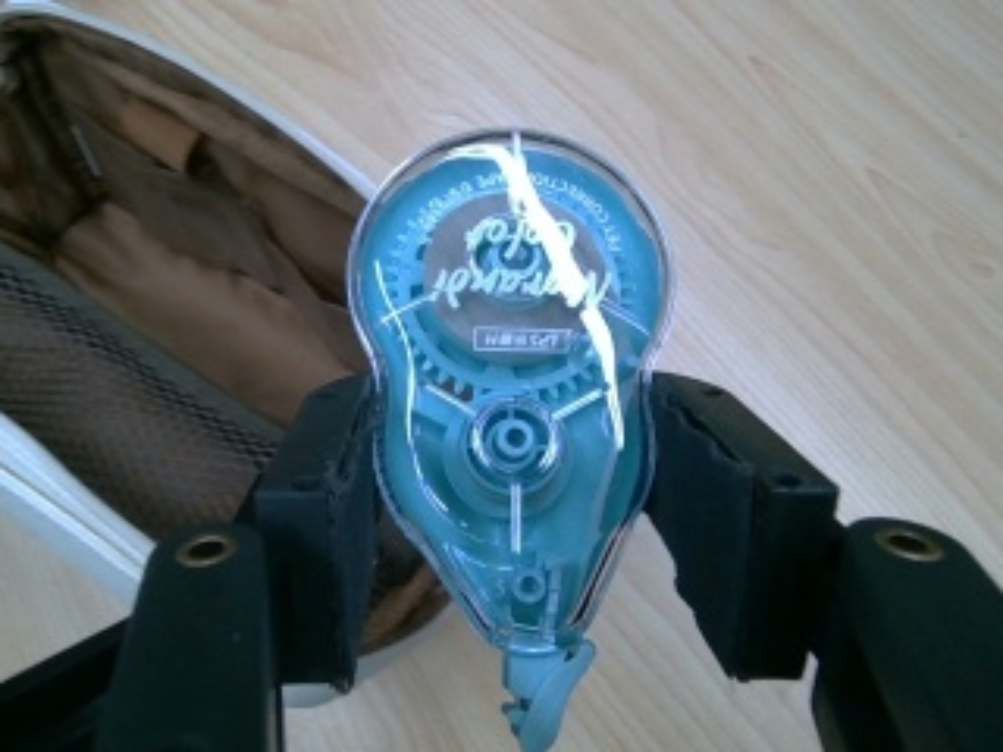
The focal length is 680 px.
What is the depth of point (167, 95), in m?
0.184
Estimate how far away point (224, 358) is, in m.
0.260
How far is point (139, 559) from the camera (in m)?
0.154
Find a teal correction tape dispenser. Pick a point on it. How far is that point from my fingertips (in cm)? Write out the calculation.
Where the fingertips would meet: at (507, 415), depth ≈ 11.2 cm
Teal correction tape dispenser: at (506, 258), depth ≈ 8.7 cm
Forward = object depth − fingertip depth = 8.7 − 11.2 = -2.5 cm
Right of the fingertips ≈ -0.2 cm
Down from the fingertips ≈ -2.1 cm
Total distance = √(forward² + right² + down²) = √((-2.5)² + (-0.2)² + (-2.1)²) = 3.3 cm
